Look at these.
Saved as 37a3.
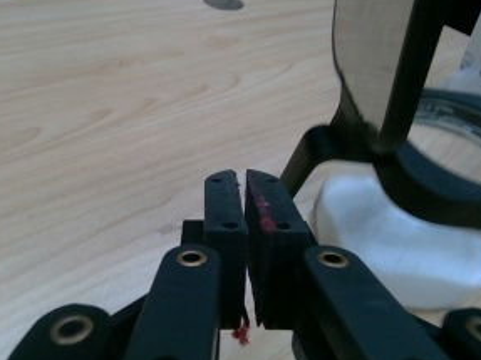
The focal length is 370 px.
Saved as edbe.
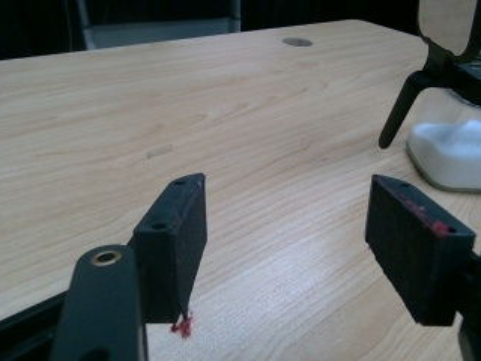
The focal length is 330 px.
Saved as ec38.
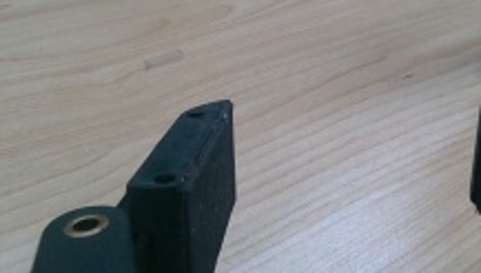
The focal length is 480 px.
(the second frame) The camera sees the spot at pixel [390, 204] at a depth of 86 millimeters.
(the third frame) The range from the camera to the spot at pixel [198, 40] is 276 millimeters.
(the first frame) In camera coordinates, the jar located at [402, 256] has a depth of 162 millimeters.
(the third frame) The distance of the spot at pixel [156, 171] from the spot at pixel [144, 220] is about 7 millimeters.
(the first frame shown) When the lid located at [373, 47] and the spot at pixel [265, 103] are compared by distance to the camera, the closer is the lid located at [373, 47].
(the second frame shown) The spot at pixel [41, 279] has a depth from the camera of 167 millimeters.
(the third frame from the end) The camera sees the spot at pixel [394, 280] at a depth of 167 millimeters.
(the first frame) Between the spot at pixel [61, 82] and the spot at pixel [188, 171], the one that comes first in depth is the spot at pixel [188, 171].
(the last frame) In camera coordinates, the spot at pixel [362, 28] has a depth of 290 millimeters.
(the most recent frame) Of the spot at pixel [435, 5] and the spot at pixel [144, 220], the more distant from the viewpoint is the spot at pixel [435, 5].
